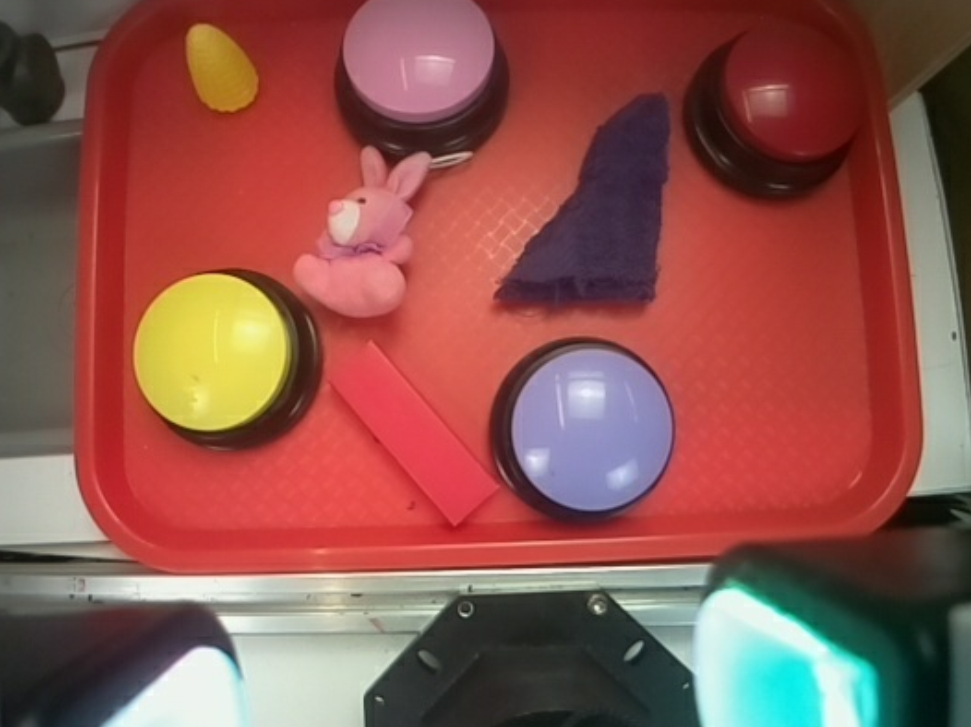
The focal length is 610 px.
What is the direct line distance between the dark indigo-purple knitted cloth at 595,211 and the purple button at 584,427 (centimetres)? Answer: My estimate is 10.5 cm.
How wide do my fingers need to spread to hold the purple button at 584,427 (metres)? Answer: It measures about 0.081 m.
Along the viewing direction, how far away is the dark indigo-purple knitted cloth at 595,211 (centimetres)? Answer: Estimated at 28.6 cm.
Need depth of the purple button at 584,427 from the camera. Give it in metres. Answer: It's about 0.264 m away.
